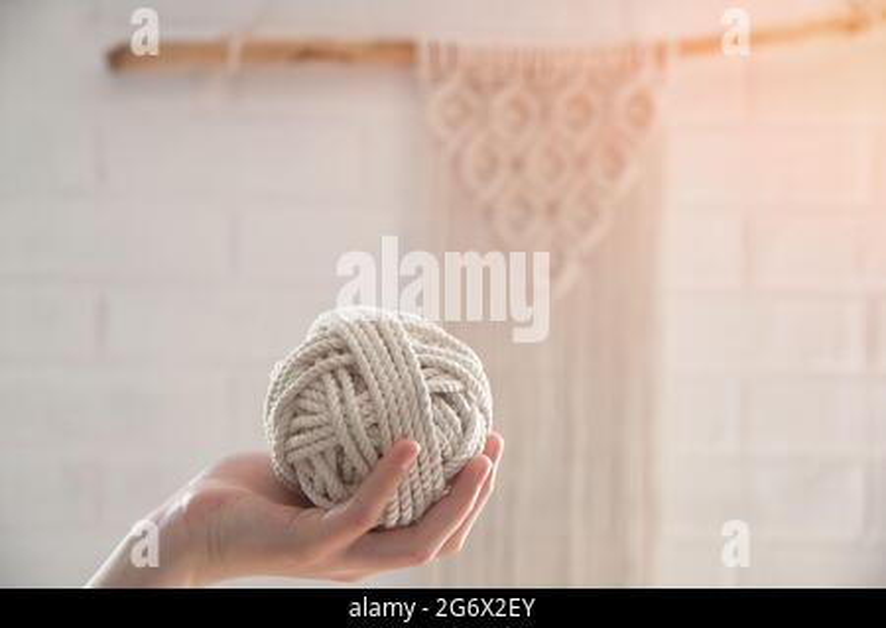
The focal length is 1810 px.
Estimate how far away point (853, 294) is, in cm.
109.9
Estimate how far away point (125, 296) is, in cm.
107.1
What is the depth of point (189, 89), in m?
1.073
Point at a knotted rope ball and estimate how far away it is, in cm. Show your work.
Pixel: (377, 408)
Edge pixels: (266, 422), (489, 392)
Apparent size = √((489 − 266)² + (422 − 392)²) = 225 px
Physical size ≈ 9.5 cm
Distance from the camera = focal length × physical size ÷ apparent size = 1810 × 9.5 ÷ 225 = 76.4 cm
